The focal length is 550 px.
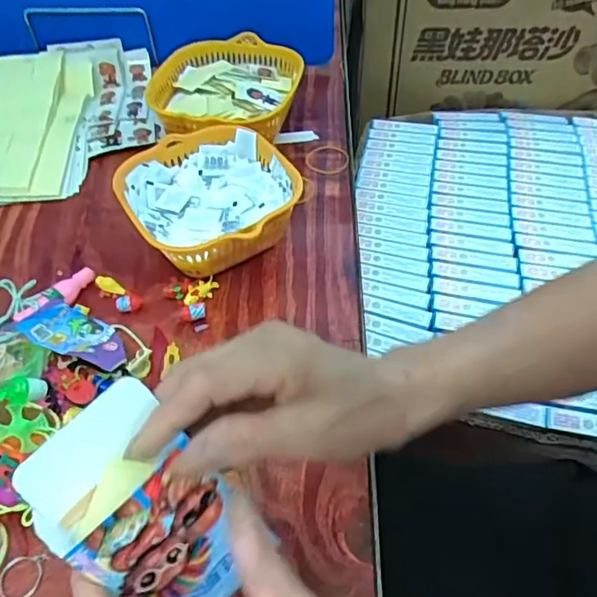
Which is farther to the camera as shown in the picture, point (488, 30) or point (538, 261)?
point (488, 30)

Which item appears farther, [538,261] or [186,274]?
[538,261]

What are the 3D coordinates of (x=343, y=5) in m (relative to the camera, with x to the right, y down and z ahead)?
(0.062, -0.404, 0.754)

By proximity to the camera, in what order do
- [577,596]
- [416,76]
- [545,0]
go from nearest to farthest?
[577,596], [545,0], [416,76]

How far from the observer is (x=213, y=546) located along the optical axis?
0.257m

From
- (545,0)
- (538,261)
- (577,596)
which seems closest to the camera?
(577,596)

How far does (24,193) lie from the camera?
531 mm

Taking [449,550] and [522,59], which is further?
[522,59]

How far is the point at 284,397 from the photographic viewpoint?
244 mm

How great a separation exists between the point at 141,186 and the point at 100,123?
172 millimetres

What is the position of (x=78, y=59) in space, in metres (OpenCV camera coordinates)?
(-0.251, -0.274, 0.626)

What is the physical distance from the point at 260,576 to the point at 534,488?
1.099 feet

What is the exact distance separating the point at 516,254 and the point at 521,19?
33.4 centimetres

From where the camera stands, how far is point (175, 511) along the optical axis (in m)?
0.240

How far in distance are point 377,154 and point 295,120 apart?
162 millimetres

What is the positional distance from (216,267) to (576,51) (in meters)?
0.614

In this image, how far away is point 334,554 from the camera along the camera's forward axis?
324 millimetres

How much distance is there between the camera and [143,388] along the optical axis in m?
0.248

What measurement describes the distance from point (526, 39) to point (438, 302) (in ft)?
1.377

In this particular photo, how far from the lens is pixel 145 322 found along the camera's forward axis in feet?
1.442

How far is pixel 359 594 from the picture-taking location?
1.016 feet

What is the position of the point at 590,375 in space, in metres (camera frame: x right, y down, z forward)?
(0.169, 0.045, 0.317)

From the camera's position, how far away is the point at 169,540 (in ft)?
0.797
